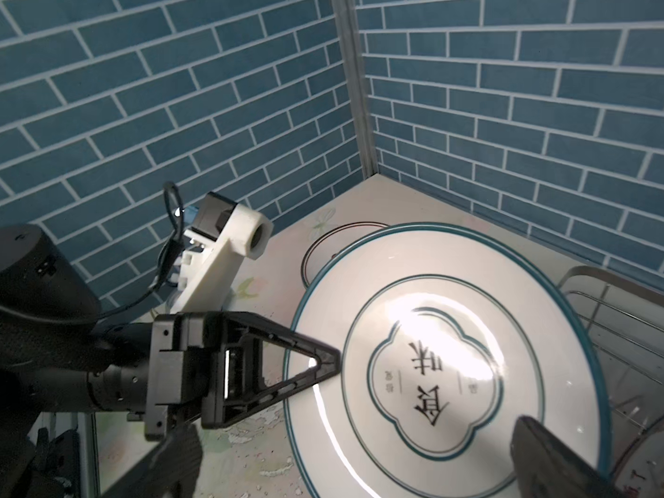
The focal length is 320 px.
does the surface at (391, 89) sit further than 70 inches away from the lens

no

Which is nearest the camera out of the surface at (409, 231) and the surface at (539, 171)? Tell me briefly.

The surface at (409, 231) is the nearer one.

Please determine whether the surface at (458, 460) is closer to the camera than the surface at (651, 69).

yes

